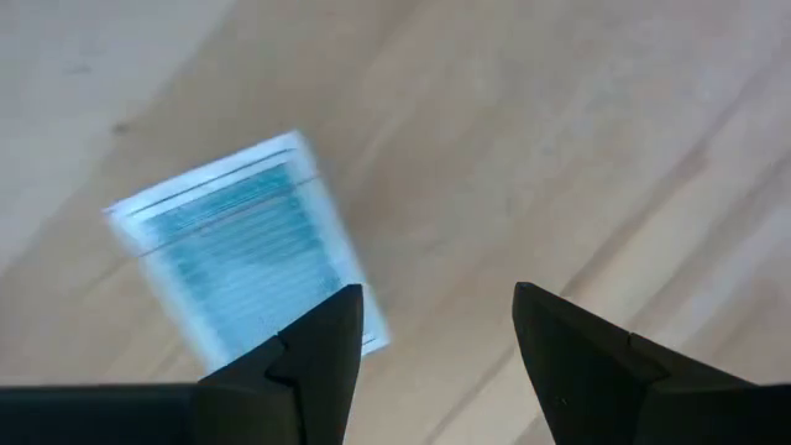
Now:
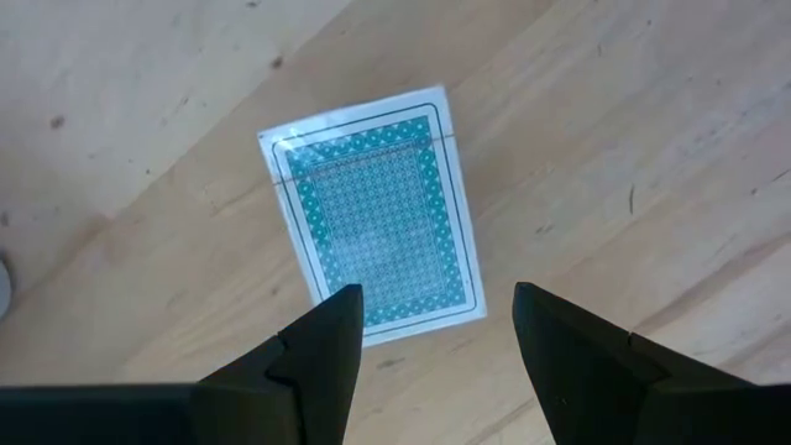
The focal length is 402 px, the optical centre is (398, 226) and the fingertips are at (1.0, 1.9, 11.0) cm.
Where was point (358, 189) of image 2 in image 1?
[229, 246]
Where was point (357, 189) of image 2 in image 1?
[229, 246]
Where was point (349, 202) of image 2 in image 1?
[223, 260]
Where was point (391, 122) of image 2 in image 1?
[248, 176]
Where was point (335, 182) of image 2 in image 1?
[203, 243]
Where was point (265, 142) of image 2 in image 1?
[117, 217]
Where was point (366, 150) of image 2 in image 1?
[228, 207]
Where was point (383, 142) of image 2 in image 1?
[245, 196]
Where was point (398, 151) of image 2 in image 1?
[262, 202]
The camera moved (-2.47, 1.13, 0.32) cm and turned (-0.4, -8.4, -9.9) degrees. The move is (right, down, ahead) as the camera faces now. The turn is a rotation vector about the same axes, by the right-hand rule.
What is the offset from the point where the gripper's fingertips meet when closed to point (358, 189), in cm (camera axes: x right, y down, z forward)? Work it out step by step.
Same point in image 1: (229, 246)
Lens distortion: small
Corrected for the turn = (229, 246) rotated by (0.4, 8.4, 9.9) degrees = (294, 219)
Disparity in x = 294 - 358 = -64 px
Pixels from centre = 294 - 398 = -104 px
Depth = (focal length * move right - pixels from centre * move ahead) / disparity = (402 * (-2.47) - (-104) * 0.32) / (-64) = (-992.94 - (-33.28)) / (-64) = -959.66 / (-64) = 15.0 cm
Right of the camera = (x - centre x) * depth / focal length = (358 - 398) * 15.0 / 402 = -1.5 cm
Down from the camera = (y - centre y) * depth / focal length = (189 - 226) * 15.0 / 402 = -1.4 cm
From the fingertips = (right, down, depth) - fingertips = (-1.5, -1.4, 15.0) - (1.0, 1.9, 11.0) = (-2.5, -3.3, 4.0) cm
Between the fingers? no
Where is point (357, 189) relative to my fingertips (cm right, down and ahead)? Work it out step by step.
Same point in image 1: (229, 246)
Lens distortion: small
Corrected for the turn = (229, 246) rotated by (0.4, 8.4, 9.9) degrees = (294, 219)
Disparity in x = 294 - 357 = -63 px
Pixels from centre = 294 - 398 = -104 px
Depth = (focal length * move right - pixels from centre * move ahead) / disparity = (402 * (-2.47) - (-104) * 0.32) / (-63) = (-992.94 - (-33.28)) / (-63) = -959.66 / (-63) = 15.2 cm
Right of the camera = (x - centre x) * depth / focal length = (357 - 398) * 15.2 / 402 = -1.6 cm
Down from the camera = (y - centre y) * depth / focal length = (189 - 226) * 15.2 / 402 = -1.4 cm
From the fingertips = (right, down, depth) - fingertips = (-1.6, -1.4, 15.2) - (1.0, 1.9, 11.0) = (-2.6, -3.3, 4.2) cm
Between the fingers? no
